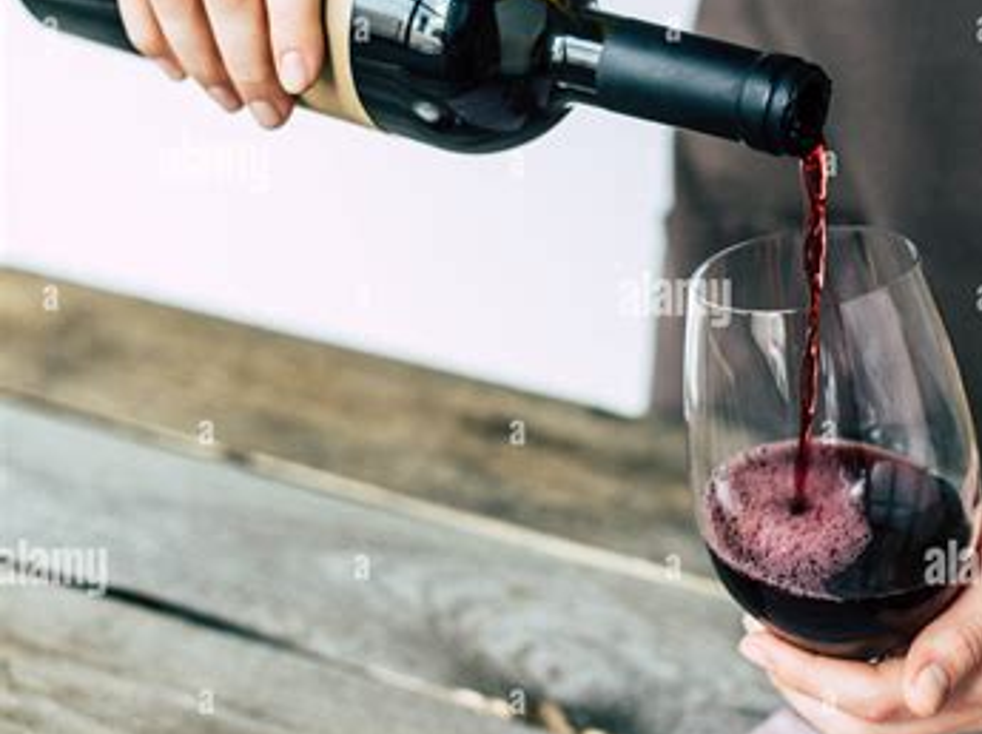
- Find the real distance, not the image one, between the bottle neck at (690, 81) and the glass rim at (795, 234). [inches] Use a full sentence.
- The distance separating the bottle neck at (690, 81) and the glass rim at (795, 234) is roughly 2.6 inches.
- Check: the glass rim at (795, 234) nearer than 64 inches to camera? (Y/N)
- Y
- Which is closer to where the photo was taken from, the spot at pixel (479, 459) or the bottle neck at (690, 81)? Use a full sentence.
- Looking at the spot at pixel (479, 459) and the bottle neck at (690, 81), what sits nearer the lens is the bottle neck at (690, 81).
